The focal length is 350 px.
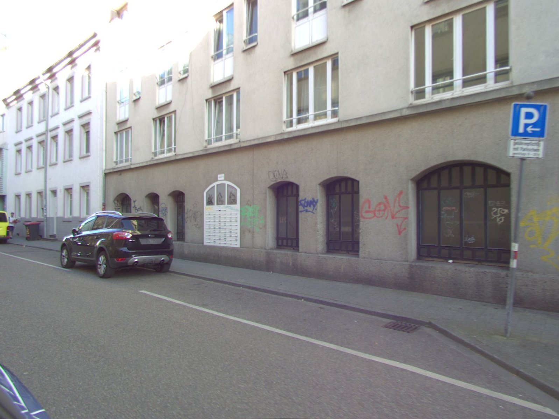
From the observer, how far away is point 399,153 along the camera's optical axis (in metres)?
7.01

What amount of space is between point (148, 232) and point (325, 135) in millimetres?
5095

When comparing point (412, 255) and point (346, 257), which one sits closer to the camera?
point (412, 255)

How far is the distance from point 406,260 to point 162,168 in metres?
9.58

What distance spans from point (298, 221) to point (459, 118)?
449cm

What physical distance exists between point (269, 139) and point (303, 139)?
1.06 metres

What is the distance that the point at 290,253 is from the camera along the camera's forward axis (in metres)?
8.90

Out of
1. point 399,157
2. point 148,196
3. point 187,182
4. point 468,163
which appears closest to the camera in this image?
point 468,163

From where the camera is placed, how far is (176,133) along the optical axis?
1239cm

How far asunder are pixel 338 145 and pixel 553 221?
425cm

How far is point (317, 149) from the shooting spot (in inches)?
330

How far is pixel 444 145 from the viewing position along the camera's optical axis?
21.3ft

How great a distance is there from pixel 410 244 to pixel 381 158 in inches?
72.2

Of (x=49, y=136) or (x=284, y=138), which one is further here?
(x=49, y=136)

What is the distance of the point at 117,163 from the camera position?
1607 centimetres

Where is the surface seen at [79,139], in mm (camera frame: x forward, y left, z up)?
(18390, 10405, 3554)

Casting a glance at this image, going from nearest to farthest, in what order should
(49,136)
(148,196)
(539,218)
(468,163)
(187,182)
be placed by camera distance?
(539,218), (468,163), (187,182), (148,196), (49,136)

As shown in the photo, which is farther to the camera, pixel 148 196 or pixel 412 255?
pixel 148 196

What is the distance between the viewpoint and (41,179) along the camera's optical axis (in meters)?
22.0

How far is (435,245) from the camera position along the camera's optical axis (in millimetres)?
6957

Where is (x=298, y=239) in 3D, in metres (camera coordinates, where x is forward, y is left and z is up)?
(10.66, -0.59, -0.88)

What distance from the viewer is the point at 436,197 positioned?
27.5 ft

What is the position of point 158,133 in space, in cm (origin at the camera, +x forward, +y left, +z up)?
(1353, 464, 284)
